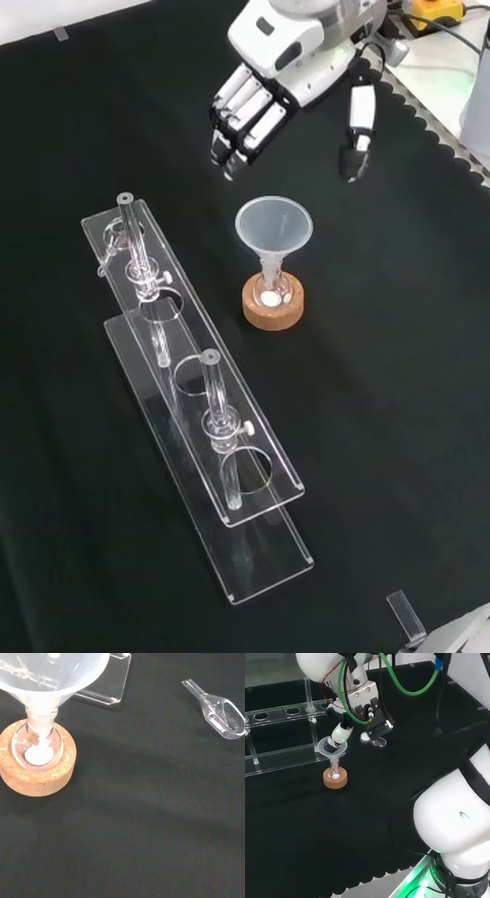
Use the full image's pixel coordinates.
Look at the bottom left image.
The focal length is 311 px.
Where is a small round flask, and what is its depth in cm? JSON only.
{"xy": [38, 749], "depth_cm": 29.6}
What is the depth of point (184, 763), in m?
0.371
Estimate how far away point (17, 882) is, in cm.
27.1
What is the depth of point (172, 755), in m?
0.373
